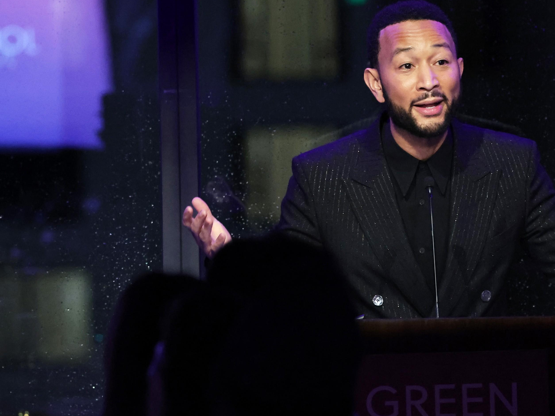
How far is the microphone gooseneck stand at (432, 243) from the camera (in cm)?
909.9
